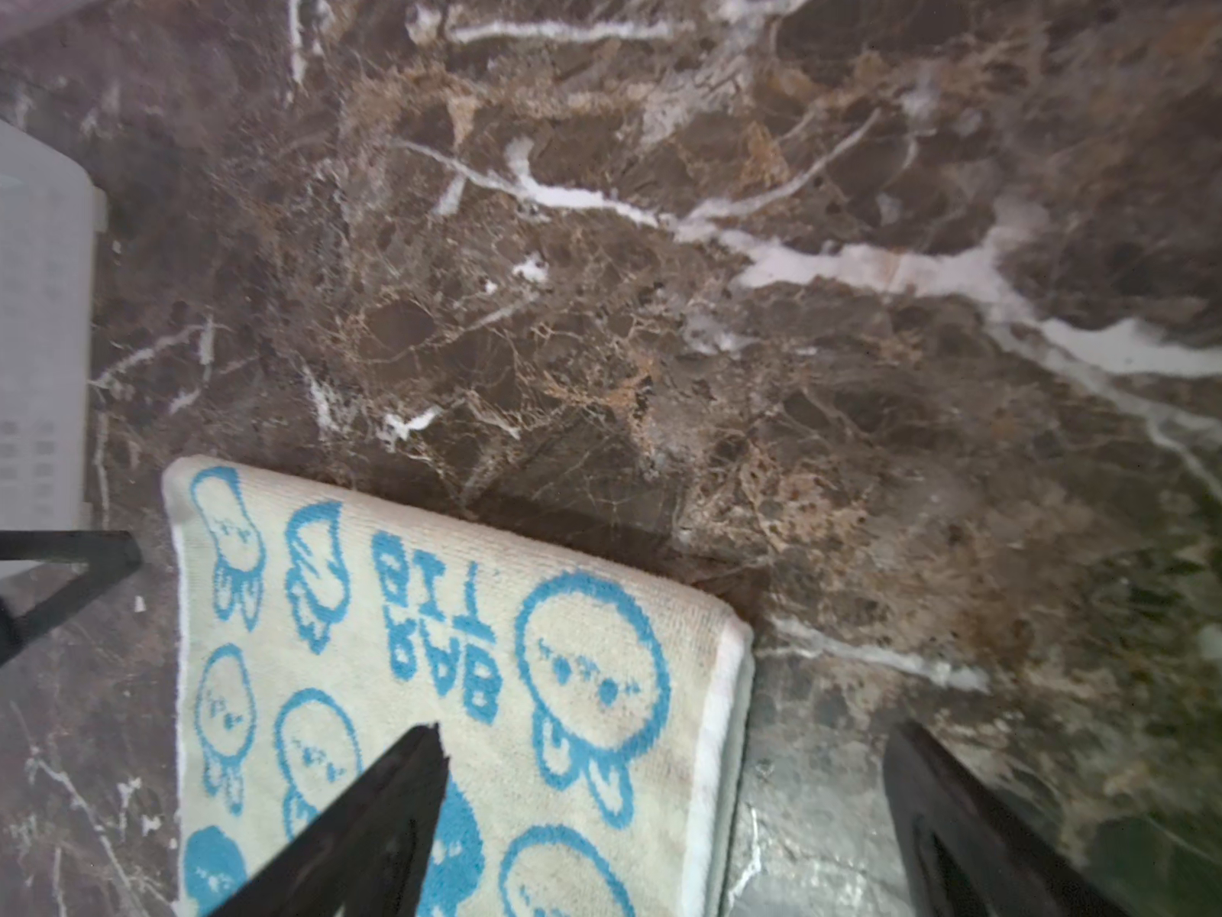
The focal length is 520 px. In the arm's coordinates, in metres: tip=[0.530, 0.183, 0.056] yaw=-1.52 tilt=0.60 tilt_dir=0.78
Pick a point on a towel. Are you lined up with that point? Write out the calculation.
Towel: pixel (371, 616)
Going straight down, the gripper lands at: (709, 681)
Error right in the picture ≈ -0.128 m
Error up in the picture ≈ -0.004 m
Picture right, in the arm's axes = (cos(yaw), sin(yaw)) = (cos(-1.52), sin(-1.52)) = (0.051, -0.999)
Picture up, in the arm's axes = (-sin(yaw), cos(yaw)) = (0.999, 0.051)
Move = error right × picture right + error up × picture up = -0.128 × (0.051, -0.999) + (-0.004) × (0.999, 0.051) = (-0.011, 0.128) m
Goal = tip + move = (0.530, 0.183) + (-0.011, 0.128) = (0.519, 0.311) m
Distance to move = √((-0.011)² + 0.128²) = 0.128 m
Lined up (within 0.02 m)? 0.128 ≥ 0.02, so no
